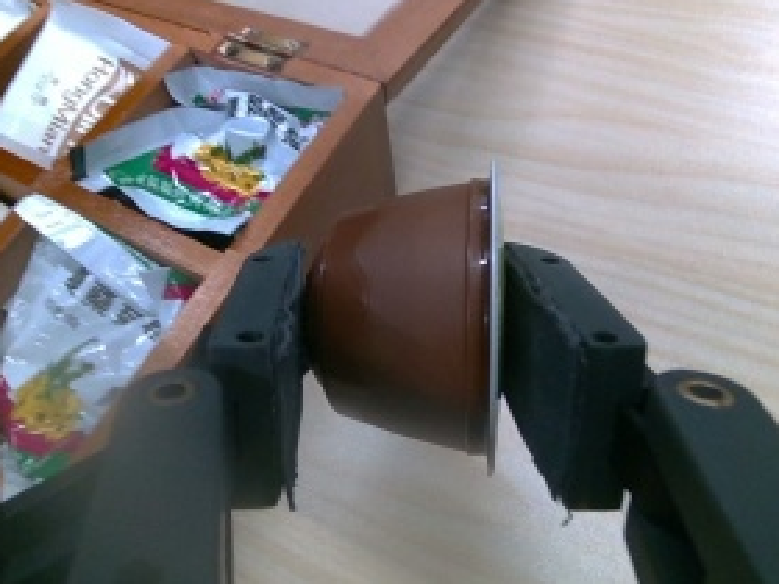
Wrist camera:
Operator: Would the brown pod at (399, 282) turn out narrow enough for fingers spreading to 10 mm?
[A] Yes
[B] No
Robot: B
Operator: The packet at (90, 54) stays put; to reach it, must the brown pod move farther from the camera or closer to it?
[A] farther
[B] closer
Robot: A
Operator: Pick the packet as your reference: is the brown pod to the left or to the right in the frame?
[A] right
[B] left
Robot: A
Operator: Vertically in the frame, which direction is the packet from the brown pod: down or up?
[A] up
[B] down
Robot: A
